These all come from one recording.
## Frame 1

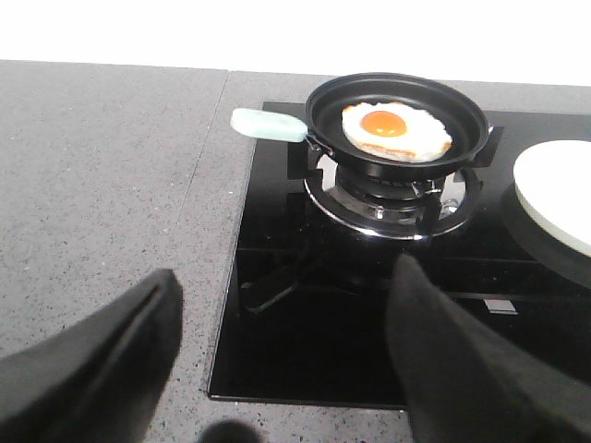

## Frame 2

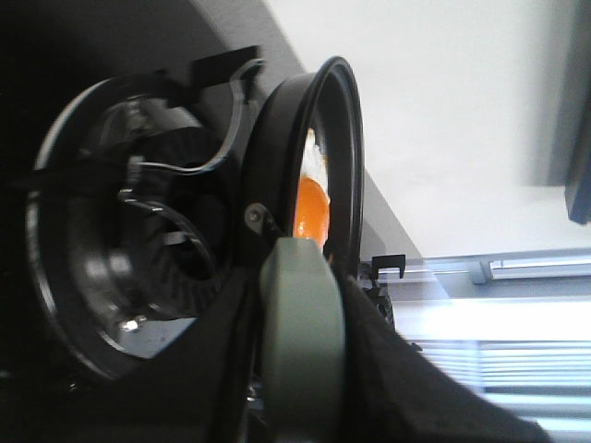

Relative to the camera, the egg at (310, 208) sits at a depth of twenty-nine centimetres.
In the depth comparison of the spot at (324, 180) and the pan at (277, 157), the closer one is the pan at (277, 157).
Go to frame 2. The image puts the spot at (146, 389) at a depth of six centimetres.
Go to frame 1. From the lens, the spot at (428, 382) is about ten centimetres away.
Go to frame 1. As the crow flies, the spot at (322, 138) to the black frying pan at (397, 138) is seven centimetres.
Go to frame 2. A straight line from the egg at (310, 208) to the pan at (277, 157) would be nine centimetres long.
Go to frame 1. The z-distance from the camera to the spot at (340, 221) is forty-two centimetres.
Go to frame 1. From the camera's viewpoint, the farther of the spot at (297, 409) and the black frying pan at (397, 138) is the black frying pan at (397, 138).
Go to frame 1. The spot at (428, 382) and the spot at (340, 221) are thirty-two centimetres apart.
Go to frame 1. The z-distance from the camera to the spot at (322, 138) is thirty-eight centimetres.
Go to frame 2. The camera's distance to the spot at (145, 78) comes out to twenty-six centimetres.
